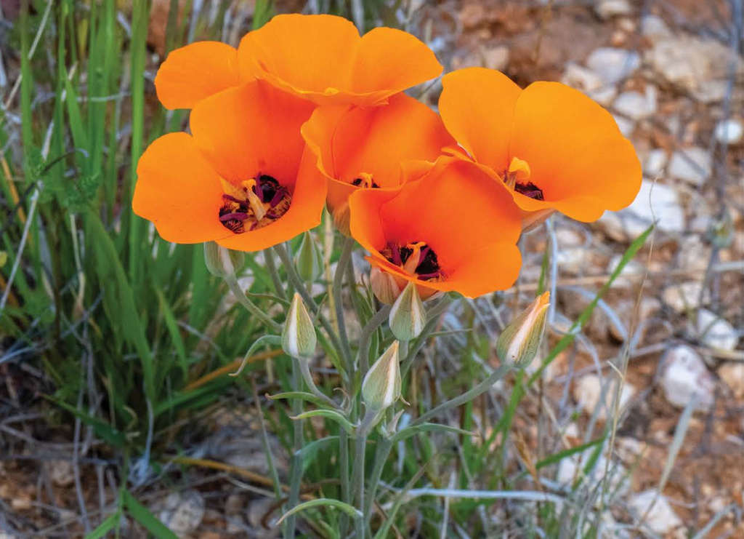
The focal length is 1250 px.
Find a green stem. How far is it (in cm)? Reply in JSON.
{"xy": [340, 300], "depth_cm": 34.2}
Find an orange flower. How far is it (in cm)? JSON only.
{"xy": [335, 59], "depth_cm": 32.5}
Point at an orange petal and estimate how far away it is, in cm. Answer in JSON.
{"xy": [574, 152], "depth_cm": 32.6}
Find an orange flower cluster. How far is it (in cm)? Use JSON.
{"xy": [374, 153], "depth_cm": 32.3}
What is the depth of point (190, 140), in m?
0.315
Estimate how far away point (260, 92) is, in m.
0.316
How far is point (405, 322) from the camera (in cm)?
30.7
